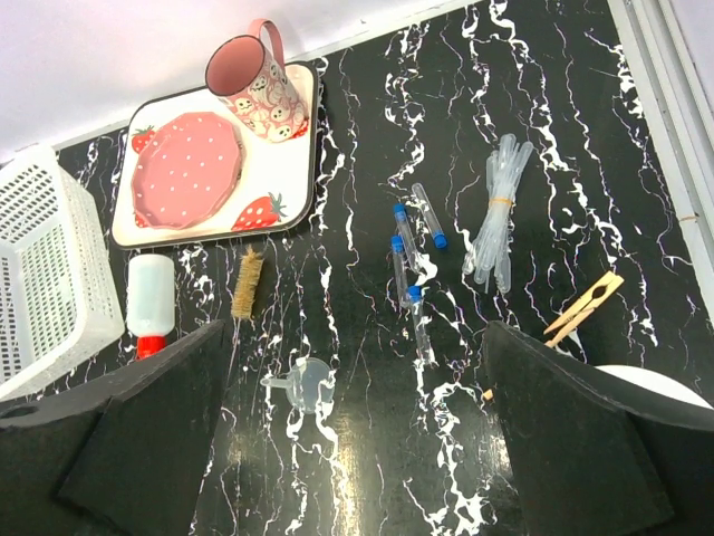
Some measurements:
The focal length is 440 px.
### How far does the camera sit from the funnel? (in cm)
52.3 centimetres

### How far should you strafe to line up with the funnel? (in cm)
6.9 centimetres to the left

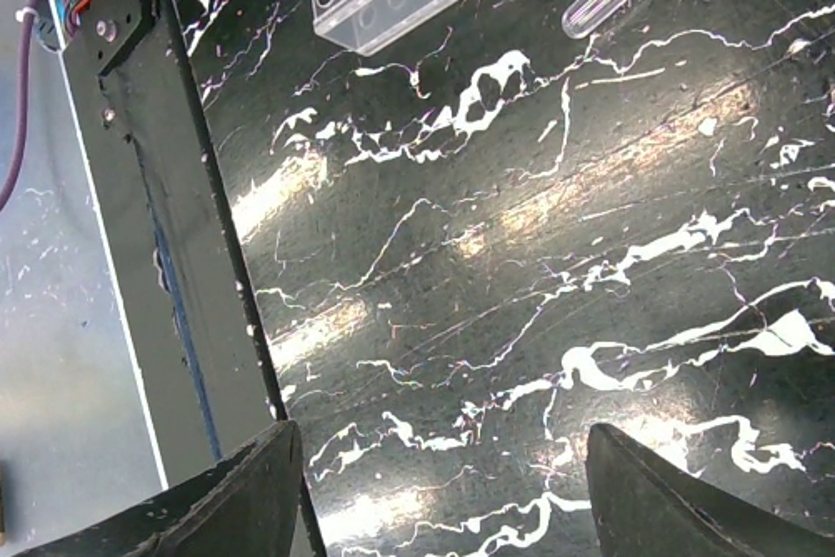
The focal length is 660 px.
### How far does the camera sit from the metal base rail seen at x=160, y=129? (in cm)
42.2 centimetres

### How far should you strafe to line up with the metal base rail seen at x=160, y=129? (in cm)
18.5 centimetres to the left

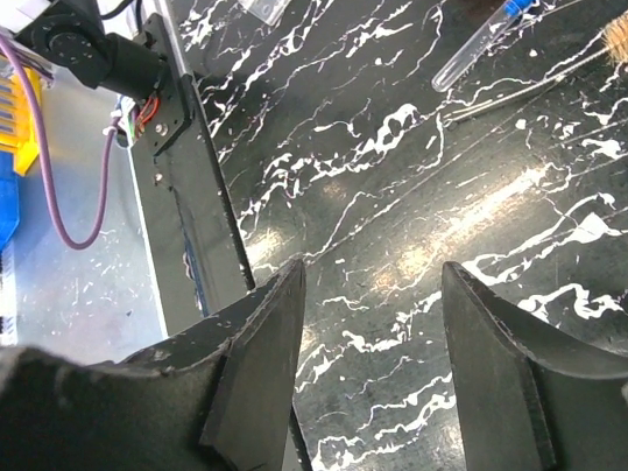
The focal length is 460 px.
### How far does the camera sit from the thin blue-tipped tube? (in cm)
31.9 centimetres

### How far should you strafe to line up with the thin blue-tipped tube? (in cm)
7.7 centimetres to the right

